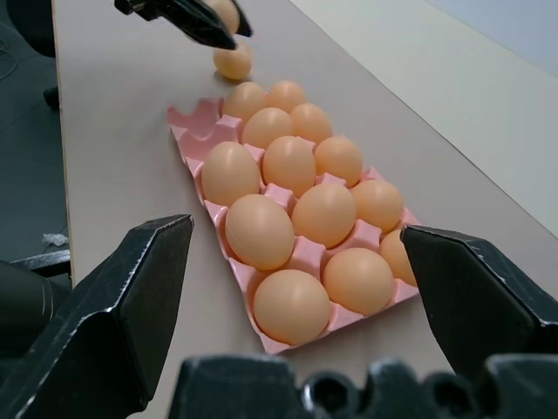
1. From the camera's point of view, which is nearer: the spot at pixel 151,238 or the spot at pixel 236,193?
spot at pixel 151,238
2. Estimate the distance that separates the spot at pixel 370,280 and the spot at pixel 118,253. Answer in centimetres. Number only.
15.3
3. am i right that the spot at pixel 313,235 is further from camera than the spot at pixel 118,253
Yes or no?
yes
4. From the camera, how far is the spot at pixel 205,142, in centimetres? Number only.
28.2
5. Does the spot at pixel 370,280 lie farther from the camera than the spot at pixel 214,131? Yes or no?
no
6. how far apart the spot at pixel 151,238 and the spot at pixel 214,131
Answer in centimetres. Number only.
22.2
